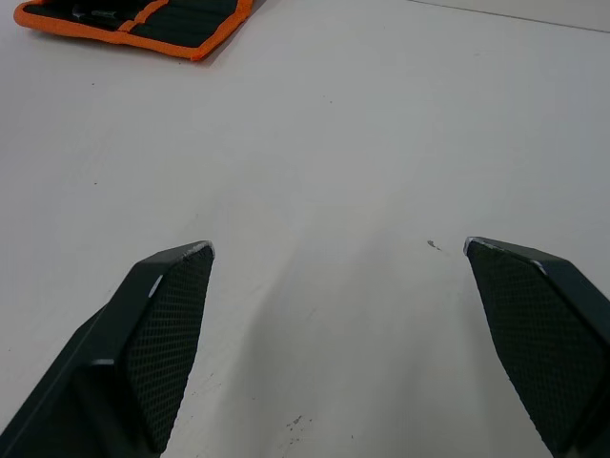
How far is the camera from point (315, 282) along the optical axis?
0.137m

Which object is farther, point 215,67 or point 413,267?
point 215,67

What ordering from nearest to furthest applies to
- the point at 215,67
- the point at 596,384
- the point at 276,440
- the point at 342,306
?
the point at 596,384
the point at 276,440
the point at 342,306
the point at 215,67

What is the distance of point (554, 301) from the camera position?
6.6 cm

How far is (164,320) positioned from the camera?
6.9 cm

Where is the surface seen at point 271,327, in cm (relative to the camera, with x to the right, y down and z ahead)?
(-1.2, 3.5, 12.9)

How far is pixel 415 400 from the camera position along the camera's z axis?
0.108 meters

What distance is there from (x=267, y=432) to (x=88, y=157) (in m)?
0.160

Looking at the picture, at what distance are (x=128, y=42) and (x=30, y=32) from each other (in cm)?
10.3

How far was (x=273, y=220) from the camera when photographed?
0.510 ft

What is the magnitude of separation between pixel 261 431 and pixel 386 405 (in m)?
0.037

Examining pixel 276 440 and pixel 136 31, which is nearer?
pixel 276 440

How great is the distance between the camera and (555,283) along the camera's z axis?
0.220 feet

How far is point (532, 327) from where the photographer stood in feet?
0.239

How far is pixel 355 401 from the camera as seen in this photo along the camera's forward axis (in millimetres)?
112

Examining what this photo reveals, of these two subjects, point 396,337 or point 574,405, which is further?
point 396,337

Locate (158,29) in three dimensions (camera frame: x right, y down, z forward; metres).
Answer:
(-0.098, -0.131, 0.249)

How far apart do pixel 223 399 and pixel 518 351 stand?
0.276ft

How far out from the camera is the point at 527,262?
7.4cm

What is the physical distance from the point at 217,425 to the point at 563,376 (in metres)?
0.091

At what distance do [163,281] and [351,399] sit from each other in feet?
0.237

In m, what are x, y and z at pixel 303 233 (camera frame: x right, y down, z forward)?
(-0.001, 0.003, 0.150)

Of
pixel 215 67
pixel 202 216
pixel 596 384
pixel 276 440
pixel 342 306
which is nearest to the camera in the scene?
pixel 596 384
